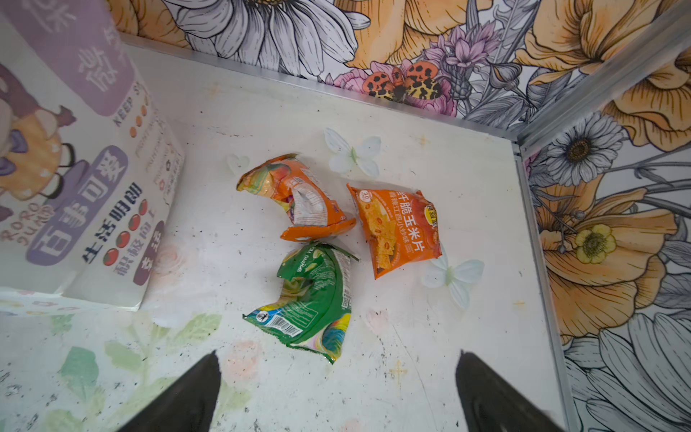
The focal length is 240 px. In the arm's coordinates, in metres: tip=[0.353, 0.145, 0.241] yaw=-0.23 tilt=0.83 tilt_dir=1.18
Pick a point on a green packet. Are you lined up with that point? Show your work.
Green packet: at (308, 318)
Where the gripper would land if lowered straight down: (307, 339)
Gap right in the image ~ 0.000 m
Gap up in the image ~ 0.019 m
Image right, in the arm's axes = (cos(yaw), sin(yaw)) = (cos(-0.23), sin(-0.23)) = (0.974, -0.228)
Image up, in the arm's axes = (-sin(yaw), cos(yaw)) = (0.228, 0.974)
Move = gap right * image right + gap up * image up = 0.000 * (0.974, -0.228) + 0.019 * (0.228, 0.974) = (0.004, 0.019) m
Goal = tip + move = (0.353, 0.145) + (0.004, 0.019) = (0.357, 0.164) m
Length of the move = sqrt(0.004**2 + 0.019**2) = 0.019 m
Lined up (within 0.02 m)? 0.019 < 0.02, so yes
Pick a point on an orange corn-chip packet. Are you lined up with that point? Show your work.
Orange corn-chip packet: at (397, 215)
Where the gripper would land if lowered straight down: (307, 339)
Gap right in the image ~ 0.126 m
Gap up in the image ~ 0.154 m
Image right, in the arm's axes = (cos(yaw), sin(yaw)) = (cos(-0.23), sin(-0.23)) = (0.974, -0.228)
Image up, in the arm's axes = (-sin(yaw), cos(yaw)) = (0.228, 0.974)
Move = gap right * image right + gap up * image up = 0.126 * (0.974, -0.228) + 0.154 * (0.228, 0.974) = (0.158, 0.121) m
Goal = tip + move = (0.353, 0.145) + (0.158, 0.121) = (0.511, 0.266) m
Length of the move = sqrt(0.158**2 + 0.121**2) = 0.199 m
Lined up (within 0.02 m)? 0.199 >= 0.02, so no
